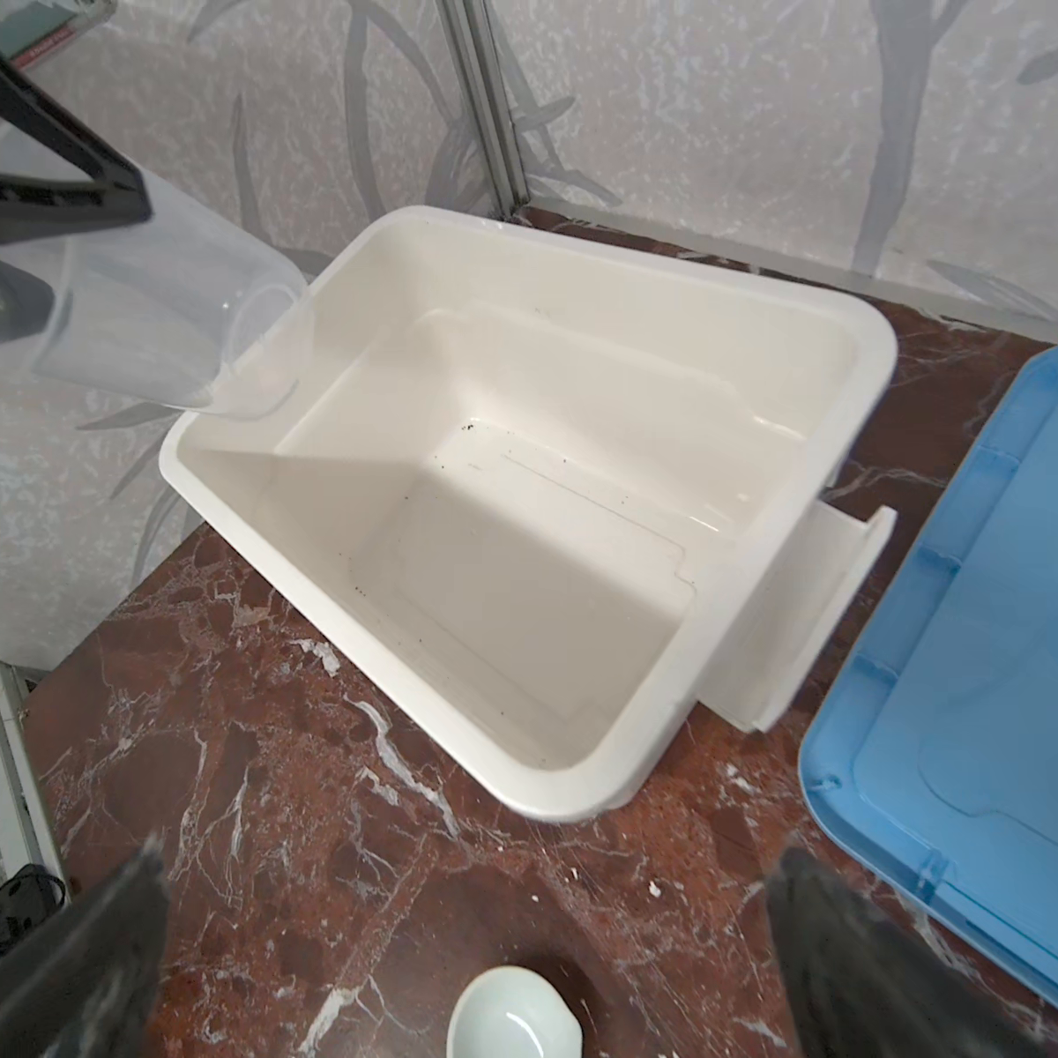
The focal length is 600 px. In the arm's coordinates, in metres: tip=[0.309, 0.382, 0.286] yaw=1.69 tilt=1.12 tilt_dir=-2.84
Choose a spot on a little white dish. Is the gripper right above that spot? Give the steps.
Little white dish: at (514, 1019)
Spot straight below the gripper: (641, 949)
Offset right in the image ≈ -0.065 m
Offset up in the image ≈ -0.027 m
Image right, in the arm's axes = (cos(yaw), sin(yaw)) = (cos(1.69), sin(1.69)) = (-0.119, 0.993)
Image up, in the arm's axes = (-sin(yaw), cos(yaw)) = (-0.993, -0.119)
Move = offset right × image right + offset up × image up = -0.065 × (-0.119, 0.993) + (-0.027) × (-0.993, -0.119) = (0.035, -0.061) m
Goal = tip + move = (0.309, 0.382) + (0.035, -0.061) = (0.344, 0.321) m
Distance to move = √(0.035² + (-0.061)²) = 0.070 m
Lined up (within 0.02 m)? 0.070 ≥ 0.02, so no
